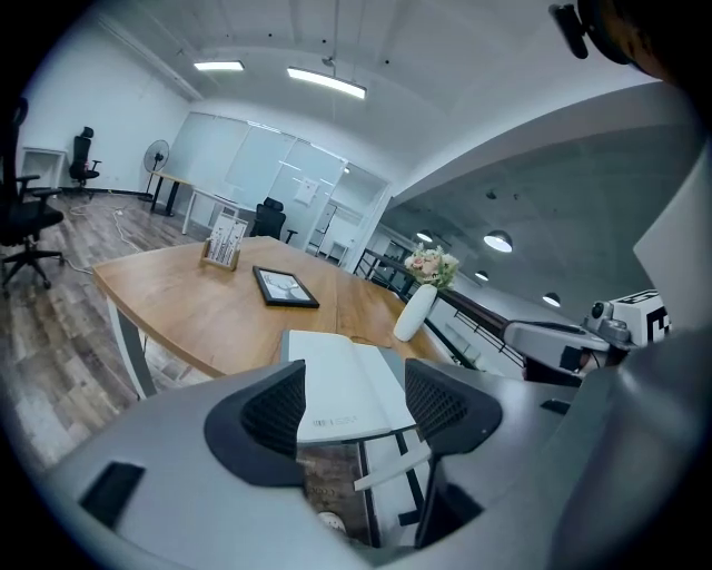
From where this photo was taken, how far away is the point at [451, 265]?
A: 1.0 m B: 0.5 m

B

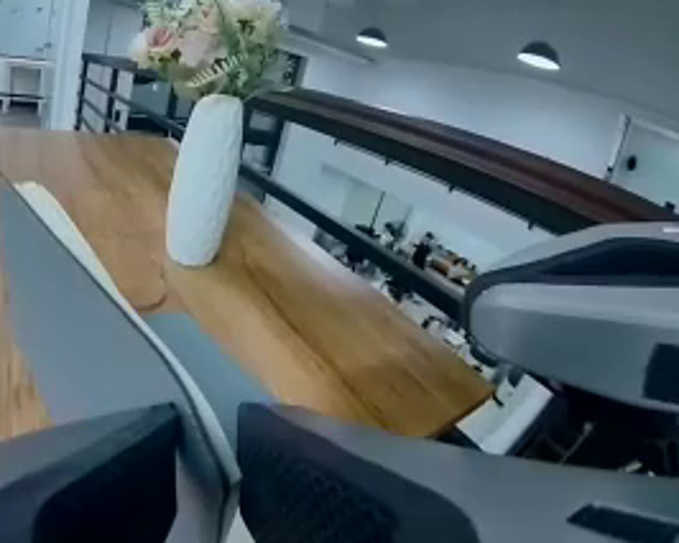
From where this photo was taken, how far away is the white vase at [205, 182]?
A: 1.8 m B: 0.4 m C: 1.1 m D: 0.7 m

B

